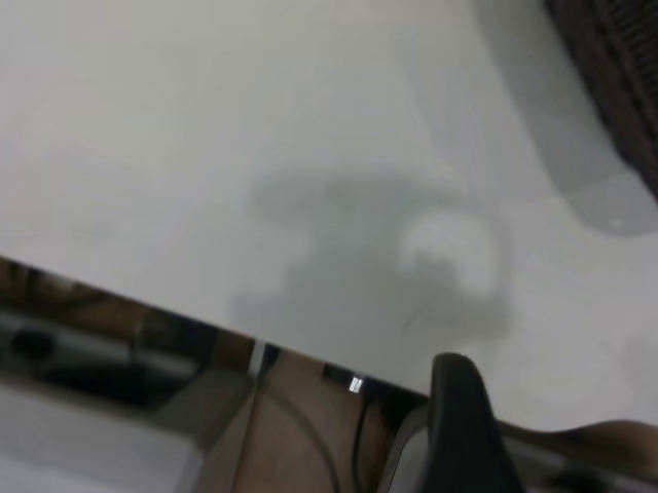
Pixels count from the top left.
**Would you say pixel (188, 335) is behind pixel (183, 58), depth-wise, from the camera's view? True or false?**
True.

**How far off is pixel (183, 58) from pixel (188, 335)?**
0.815 meters.

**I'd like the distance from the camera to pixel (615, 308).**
0.361 meters.

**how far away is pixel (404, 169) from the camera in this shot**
0.366 meters.

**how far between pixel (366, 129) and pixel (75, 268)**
0.191 meters.

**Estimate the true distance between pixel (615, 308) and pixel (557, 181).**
0.080 meters.

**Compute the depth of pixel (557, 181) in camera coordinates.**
0.362 meters.

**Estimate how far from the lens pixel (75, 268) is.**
0.377 meters.

